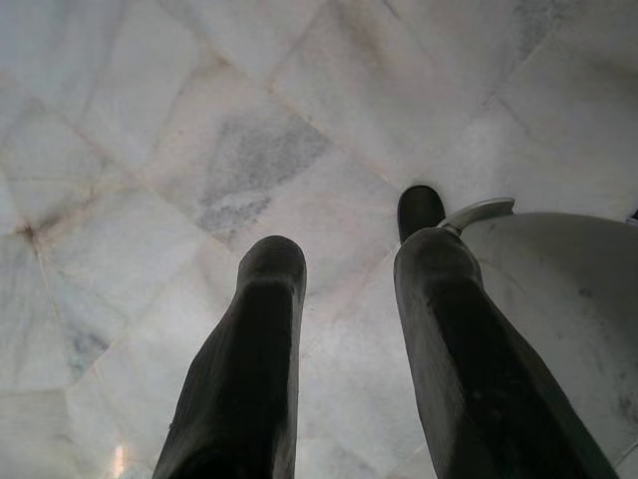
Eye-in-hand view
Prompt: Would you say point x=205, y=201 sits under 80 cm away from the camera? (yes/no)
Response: Yes.

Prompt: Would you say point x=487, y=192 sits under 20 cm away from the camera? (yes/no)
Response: No.

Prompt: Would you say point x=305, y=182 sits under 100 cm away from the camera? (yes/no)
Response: Yes.

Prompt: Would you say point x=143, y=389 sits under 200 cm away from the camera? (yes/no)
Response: Yes.

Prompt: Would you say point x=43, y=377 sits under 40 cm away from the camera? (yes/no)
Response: No.

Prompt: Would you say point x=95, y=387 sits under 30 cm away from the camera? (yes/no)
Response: No.

